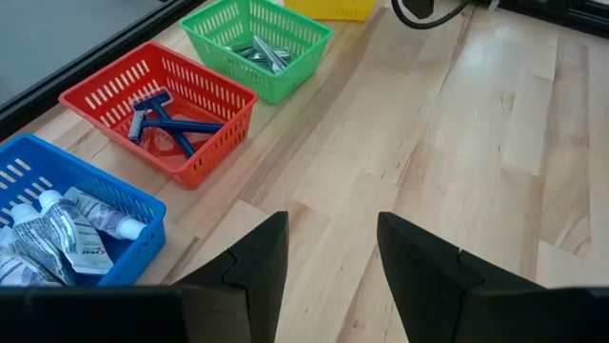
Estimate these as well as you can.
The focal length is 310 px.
Which border of the image, left or right, is farther from the red basket at column 212, row 100?
Right
If you stood in front of the camera looking at it, would the red basket at column 212, row 100 be on your left?
No
